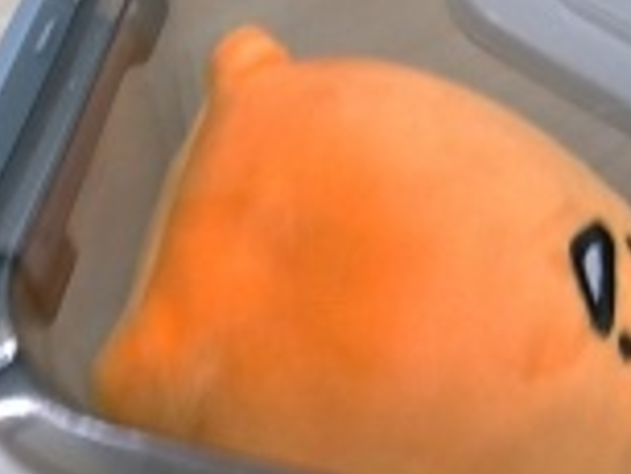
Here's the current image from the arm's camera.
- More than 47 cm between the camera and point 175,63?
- No.
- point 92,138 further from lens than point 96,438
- Yes.
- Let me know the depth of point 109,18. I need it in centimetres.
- 19.4 cm.
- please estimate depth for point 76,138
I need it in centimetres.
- 17.5 cm.
